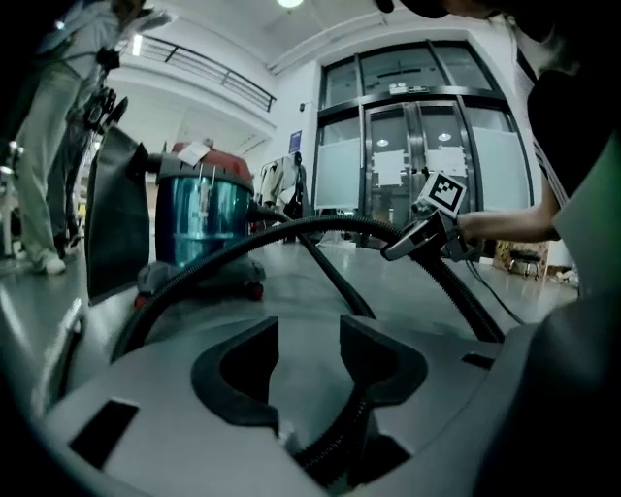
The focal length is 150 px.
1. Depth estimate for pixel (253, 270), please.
Around 1.3 feet.
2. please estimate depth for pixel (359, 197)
Around 7.1 feet.
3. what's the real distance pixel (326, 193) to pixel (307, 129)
Around 4.3 feet.
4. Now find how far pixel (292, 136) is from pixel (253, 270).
Around 10.3 feet.
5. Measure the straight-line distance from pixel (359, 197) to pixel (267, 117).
Around 8.9 feet.
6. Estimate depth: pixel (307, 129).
Around 7.7 feet.
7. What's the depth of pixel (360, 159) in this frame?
Around 6.8 feet.
